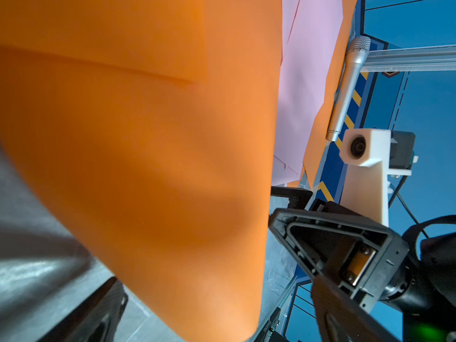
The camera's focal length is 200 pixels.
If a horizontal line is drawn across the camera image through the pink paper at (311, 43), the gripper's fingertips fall below it.
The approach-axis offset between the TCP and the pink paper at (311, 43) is 25.6 cm.
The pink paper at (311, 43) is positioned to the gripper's right.
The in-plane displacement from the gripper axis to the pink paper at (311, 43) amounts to 12.6 cm to the right and 11.5 cm up.
